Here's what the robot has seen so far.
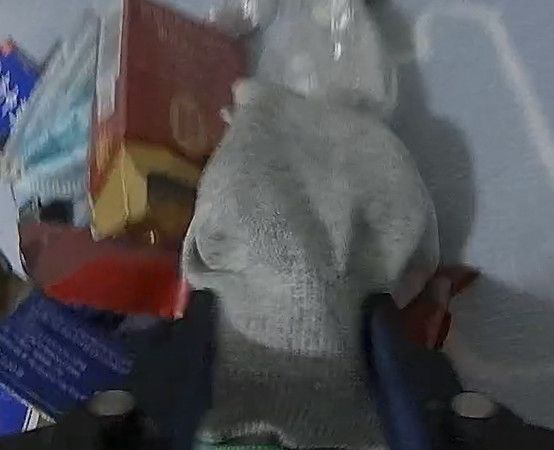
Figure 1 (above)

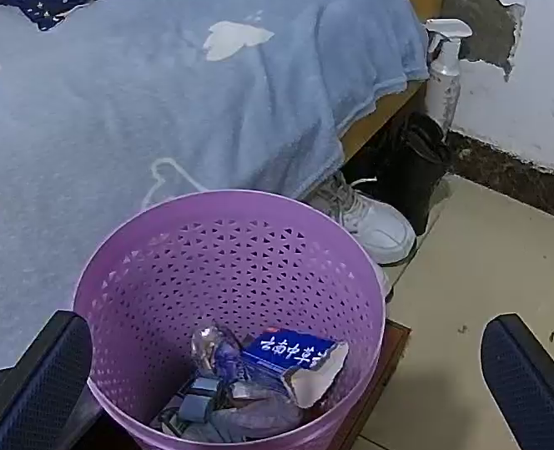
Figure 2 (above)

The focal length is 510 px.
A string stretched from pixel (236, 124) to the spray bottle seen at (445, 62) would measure 46.9 centimeters.
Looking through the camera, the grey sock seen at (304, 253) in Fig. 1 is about 10.5 centimeters away.
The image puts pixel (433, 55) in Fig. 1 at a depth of 16.3 centimeters.
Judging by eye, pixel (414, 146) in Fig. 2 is 79.0 centimeters from the camera.
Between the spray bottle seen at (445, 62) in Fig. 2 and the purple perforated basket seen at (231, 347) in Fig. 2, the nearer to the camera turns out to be the purple perforated basket.
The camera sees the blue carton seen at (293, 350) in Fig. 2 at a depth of 44.0 centimeters.
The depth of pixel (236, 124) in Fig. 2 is 51.2 centimeters.
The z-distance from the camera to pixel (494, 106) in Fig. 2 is 87.5 centimeters.
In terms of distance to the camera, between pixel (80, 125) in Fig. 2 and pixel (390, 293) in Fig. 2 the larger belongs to pixel (390, 293) in Fig. 2.
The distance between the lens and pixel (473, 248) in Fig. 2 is 85.3 centimeters.
